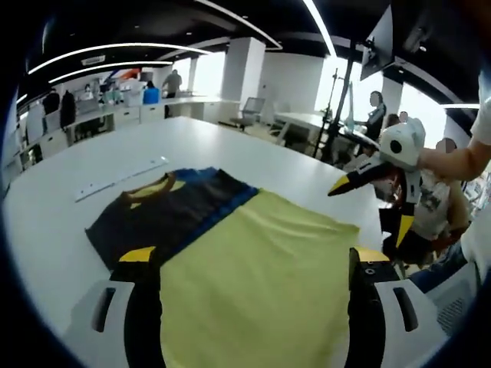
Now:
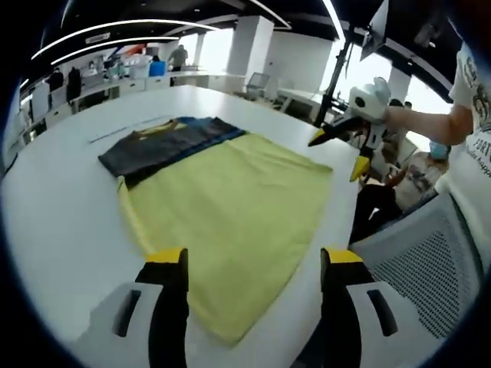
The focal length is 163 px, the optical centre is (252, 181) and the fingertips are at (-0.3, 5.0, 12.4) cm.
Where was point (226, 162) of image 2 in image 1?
[242, 243]
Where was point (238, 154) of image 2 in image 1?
[254, 228]
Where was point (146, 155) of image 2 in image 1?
[141, 238]
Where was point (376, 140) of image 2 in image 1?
[414, 192]
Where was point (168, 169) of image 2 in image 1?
[173, 265]
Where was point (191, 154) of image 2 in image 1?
[197, 237]
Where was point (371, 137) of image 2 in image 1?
[409, 189]
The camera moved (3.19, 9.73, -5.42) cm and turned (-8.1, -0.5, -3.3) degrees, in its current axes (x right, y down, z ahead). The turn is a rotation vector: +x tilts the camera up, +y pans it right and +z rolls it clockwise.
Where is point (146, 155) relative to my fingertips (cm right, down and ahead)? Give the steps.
In image 1: (141, 238)
Lens distortion: too large to triangulate
Depth ~ 25.9 cm
Right of the camera ~ -20.2 cm
Down from the camera ~ -4.9 cm
Offset = (right, down, depth) - fingertips = (-20.2, -4.9, 25.9) - (-0.3, 5.0, 12.4) = (-19.9, -9.9, 13.5) cm
Would closing now pinch that exact spot? no
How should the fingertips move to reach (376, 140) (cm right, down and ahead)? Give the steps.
In image 1: (414, 192)
Lens distortion: too large to triangulate
Depth ~ 21.7 cm
Right of the camera ~ 21.5 cm
Down from the camera ~ -7.0 cm
Offset = (right, down, depth) - fingertips = (21.5, -7.0, 21.7) - (-0.3, 5.0, 12.4) = (21.8, -12.0, 9.3) cm
Would closing now pinch that exact spot? no
